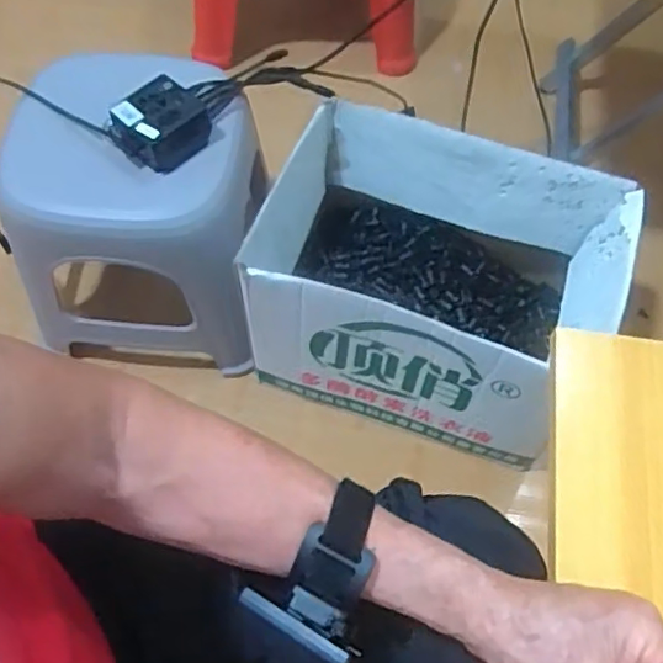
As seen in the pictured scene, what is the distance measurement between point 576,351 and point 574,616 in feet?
0.599

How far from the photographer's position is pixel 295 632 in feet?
1.178

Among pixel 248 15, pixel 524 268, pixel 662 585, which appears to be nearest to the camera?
pixel 662 585

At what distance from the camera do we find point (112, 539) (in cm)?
44.1

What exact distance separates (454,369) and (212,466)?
1.533 ft

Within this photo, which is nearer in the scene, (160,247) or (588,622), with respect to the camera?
(588,622)

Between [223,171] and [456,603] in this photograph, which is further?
[223,171]

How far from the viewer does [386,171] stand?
3.052 feet

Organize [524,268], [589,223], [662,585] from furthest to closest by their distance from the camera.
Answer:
[524,268]
[589,223]
[662,585]

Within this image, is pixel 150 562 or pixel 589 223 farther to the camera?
pixel 589 223

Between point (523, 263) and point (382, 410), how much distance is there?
0.300m

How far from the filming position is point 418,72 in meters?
1.463

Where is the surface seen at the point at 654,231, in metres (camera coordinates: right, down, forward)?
(0.520, -0.161, 1.139)

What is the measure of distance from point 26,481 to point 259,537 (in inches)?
4.31

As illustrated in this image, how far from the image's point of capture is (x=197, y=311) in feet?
2.904

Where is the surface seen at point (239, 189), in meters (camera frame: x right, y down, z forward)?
(-0.107, -0.165, 0.835)

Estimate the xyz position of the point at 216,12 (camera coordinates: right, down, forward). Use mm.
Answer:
(-201, -555, 1256)

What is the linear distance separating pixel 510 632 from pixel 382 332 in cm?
46.7

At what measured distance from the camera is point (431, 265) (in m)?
0.952

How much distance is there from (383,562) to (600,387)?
19.4 cm

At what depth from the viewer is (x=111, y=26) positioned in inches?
56.57

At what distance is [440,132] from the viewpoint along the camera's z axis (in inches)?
33.55

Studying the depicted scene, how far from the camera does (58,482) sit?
324 millimetres
